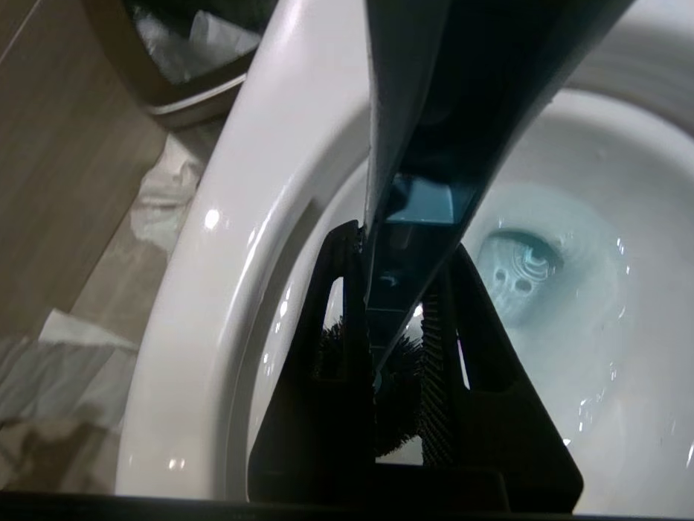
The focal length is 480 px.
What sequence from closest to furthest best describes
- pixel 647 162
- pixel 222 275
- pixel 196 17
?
pixel 222 275
pixel 647 162
pixel 196 17

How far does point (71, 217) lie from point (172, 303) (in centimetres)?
46.6

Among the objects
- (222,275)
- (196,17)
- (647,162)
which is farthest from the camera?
(196,17)

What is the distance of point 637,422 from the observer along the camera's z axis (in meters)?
0.310

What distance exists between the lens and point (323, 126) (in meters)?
0.236

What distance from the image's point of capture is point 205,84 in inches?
15.13

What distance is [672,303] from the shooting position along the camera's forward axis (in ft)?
1.041

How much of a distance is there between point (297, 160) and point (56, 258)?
50.5 centimetres

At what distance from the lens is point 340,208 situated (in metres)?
0.283

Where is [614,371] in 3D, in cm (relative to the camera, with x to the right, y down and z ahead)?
(18.8, 7.8, 33.5)

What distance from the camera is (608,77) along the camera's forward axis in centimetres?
27.0

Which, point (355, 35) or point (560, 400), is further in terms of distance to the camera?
point (560, 400)

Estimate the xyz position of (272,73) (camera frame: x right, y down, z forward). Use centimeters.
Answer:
(-3.7, -9.3, 23.9)

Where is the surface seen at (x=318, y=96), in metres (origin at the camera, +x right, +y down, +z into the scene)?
(-0.014, -0.081, 0.236)

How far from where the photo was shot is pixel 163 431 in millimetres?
210

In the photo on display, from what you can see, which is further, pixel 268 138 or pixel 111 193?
pixel 111 193

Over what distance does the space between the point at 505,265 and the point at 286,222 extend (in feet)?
0.768

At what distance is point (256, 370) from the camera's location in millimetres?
261

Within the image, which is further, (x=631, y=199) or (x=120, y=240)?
(x=120, y=240)

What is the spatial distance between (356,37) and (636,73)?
0.509 ft

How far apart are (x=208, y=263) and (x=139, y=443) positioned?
85 millimetres

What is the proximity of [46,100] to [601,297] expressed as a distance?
0.558 m

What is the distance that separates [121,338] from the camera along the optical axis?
628 mm
